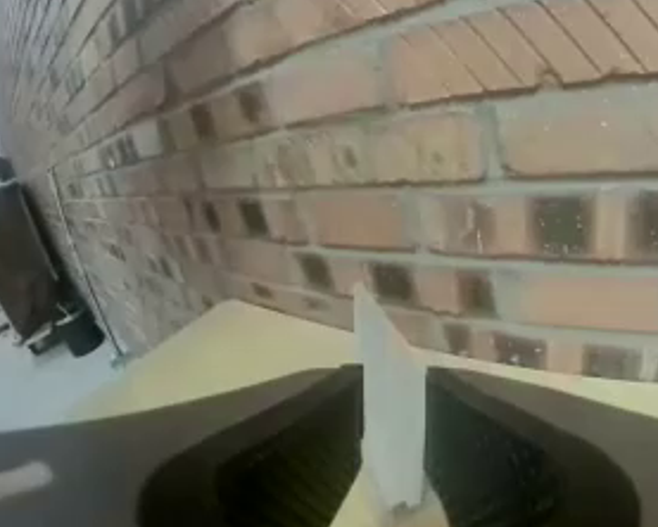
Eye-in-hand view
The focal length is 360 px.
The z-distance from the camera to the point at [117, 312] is 141.8 cm.
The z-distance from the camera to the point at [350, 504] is 23.1 cm.
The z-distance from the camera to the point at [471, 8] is 16.6 cm.
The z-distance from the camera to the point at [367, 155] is 27.2 cm.
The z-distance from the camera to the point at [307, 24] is 24.3 cm.
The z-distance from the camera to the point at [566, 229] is 20.1 cm.
